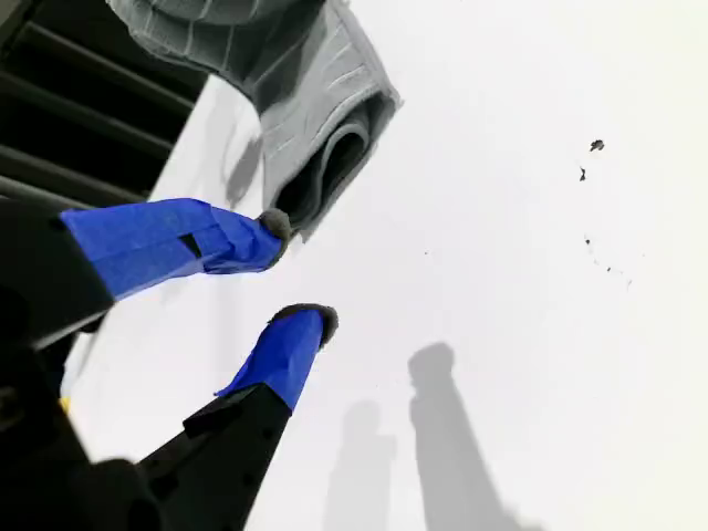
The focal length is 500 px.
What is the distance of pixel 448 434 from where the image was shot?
0.143m

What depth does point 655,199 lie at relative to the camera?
0.112m

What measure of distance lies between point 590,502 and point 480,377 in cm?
4.0

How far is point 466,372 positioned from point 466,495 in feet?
0.105

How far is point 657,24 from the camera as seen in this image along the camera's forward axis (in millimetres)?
117

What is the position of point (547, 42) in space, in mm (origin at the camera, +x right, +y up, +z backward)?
(55, 65, -146)

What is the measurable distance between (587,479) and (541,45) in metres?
0.117

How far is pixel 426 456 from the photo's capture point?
5.79 inches

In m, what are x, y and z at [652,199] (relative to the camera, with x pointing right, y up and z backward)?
(0.066, 0.015, -0.112)

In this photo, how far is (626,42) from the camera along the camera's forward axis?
12.3cm

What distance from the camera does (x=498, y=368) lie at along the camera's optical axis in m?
0.135

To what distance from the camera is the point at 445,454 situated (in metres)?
0.142

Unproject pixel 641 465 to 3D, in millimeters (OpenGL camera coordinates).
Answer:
(59, -41, -104)

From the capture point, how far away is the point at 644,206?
11.4 cm

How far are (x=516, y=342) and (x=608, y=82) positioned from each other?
0.230 ft

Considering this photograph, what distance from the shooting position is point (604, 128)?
126 mm

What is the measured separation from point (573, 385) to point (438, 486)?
4.9 cm
